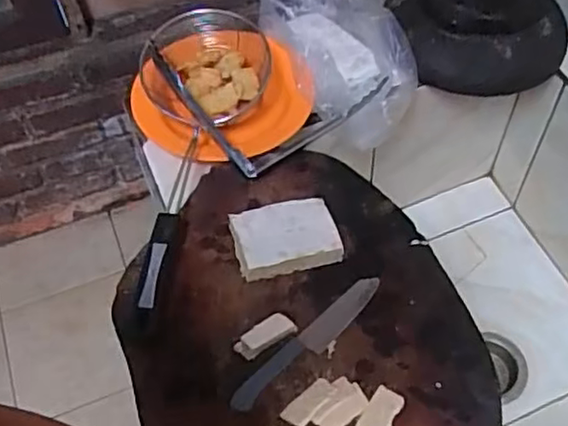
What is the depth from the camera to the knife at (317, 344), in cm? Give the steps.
Edge pixels: (233, 409), (379, 282)
Actual size across the line of sight ≈ 17.6 cm
Size in the image = √((379 - 233)² + (409 - 282)²) = 194 px
Focal length ≈ 650 px
Distance from the camera = focal length × actual size / size in the image = 650 × 17.6 / 194 = 59.0 cm
